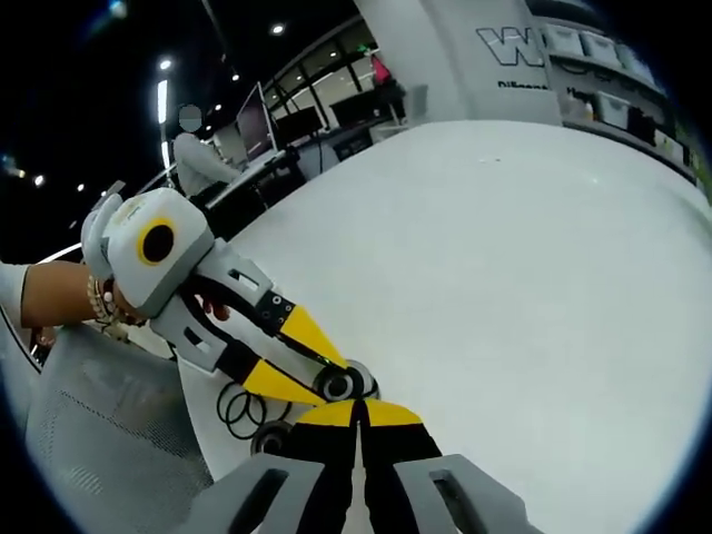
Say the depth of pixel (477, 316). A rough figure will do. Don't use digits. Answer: sixteen centimetres
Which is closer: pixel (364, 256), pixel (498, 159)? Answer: pixel (364, 256)
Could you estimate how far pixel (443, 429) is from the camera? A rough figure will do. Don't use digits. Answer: eleven centimetres
